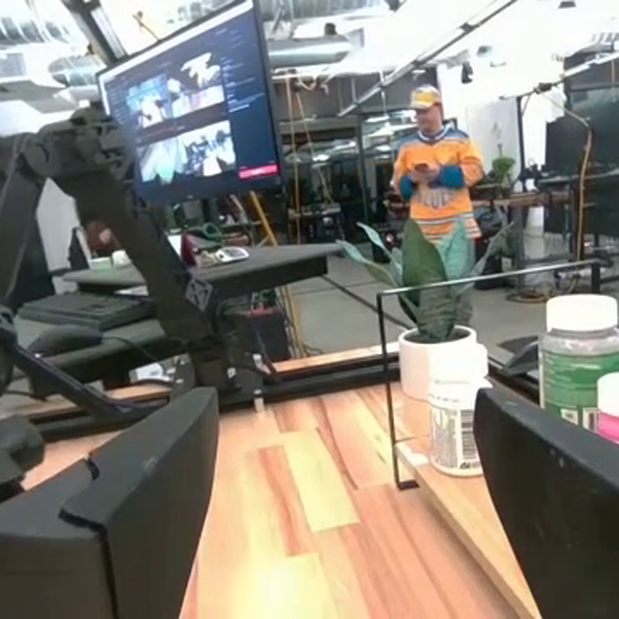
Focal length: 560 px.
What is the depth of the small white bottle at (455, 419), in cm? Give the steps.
Physical size ≈ 9.6 cm
Endpoints: (450, 473), (462, 350)
Size in pixels = √((462 - 450)² + (473 - 350)²) = 124 px
Distance from the camera = focal length · physical size / size in pixels = 560 · 9.6 / 124 = 43.4 cm
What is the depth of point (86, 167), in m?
0.51
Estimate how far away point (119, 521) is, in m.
0.06
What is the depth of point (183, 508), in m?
0.08
